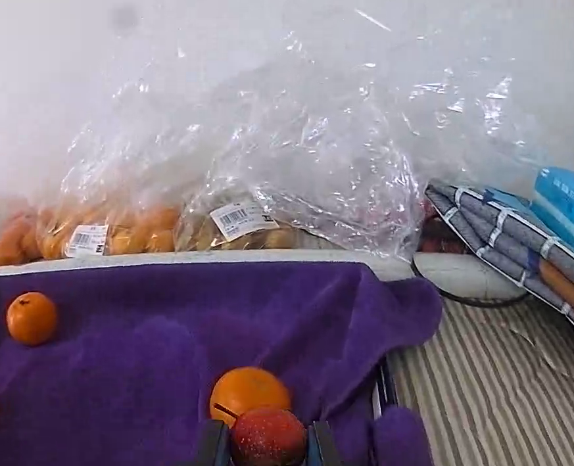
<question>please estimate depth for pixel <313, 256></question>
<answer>Depth: 30.9 centimetres.</answer>
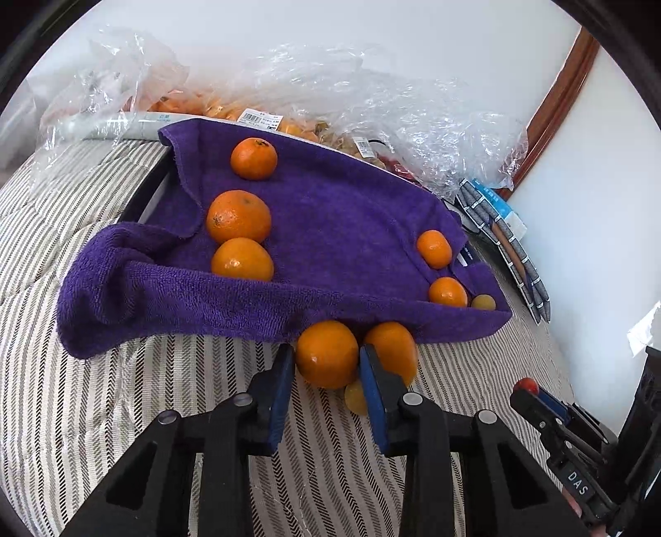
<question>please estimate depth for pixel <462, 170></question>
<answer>Depth: 33.1 centimetres.</answer>
